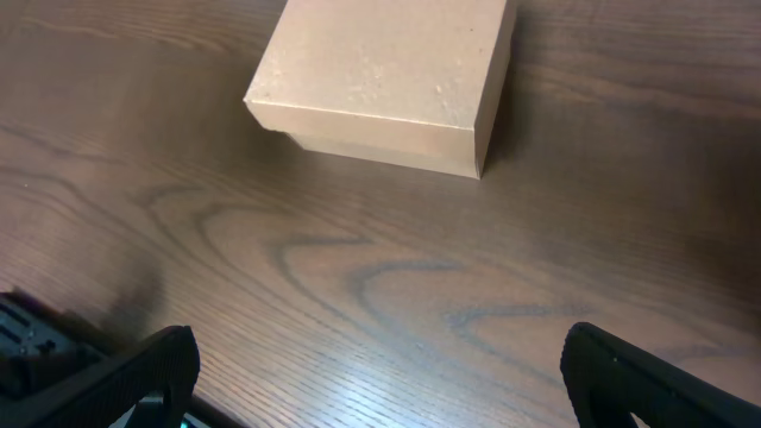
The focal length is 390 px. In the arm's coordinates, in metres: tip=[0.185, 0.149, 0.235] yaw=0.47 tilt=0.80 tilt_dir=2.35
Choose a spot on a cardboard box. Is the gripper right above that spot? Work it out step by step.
Cardboard box: at (378, 79)
Where the gripper would land: (468, 346)
Error right in the picture ~ -0.045 m
Error up in the picture ~ 0.192 m
Picture right, in the arm's axes = (cos(yaw), sin(yaw)) = (cos(0.47), sin(0.47)) = (0.892, 0.453)
Picture up, in the arm's axes = (-sin(yaw), cos(yaw)) = (-0.453, 0.892)
Move = error right * picture right + error up * picture up = -0.045 * (0.892, 0.453) + 0.192 * (-0.453, 0.892) = (-0.127, 0.151) m
New position = tip + move = (0.185, 0.149) + (-0.127, 0.151) = (0.058, 0.300) m
Distance to move = sqrt((-0.127)**2 + 0.151**2) = 0.197 m
Lined up (within 0.02 m)? 0.197 >= 0.02, so no
